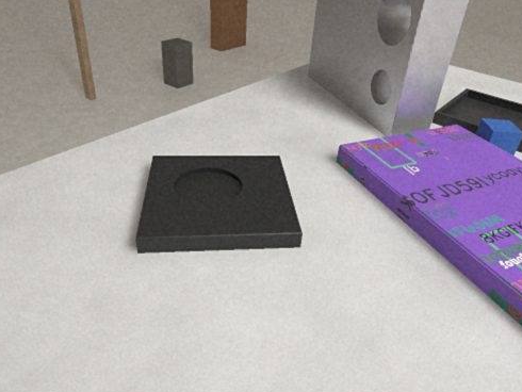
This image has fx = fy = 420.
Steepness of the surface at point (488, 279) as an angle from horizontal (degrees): 90
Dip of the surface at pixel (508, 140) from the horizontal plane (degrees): 90
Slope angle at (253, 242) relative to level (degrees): 90
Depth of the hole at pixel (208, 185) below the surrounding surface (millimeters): 3
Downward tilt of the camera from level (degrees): 35
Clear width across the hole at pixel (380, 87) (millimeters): 29
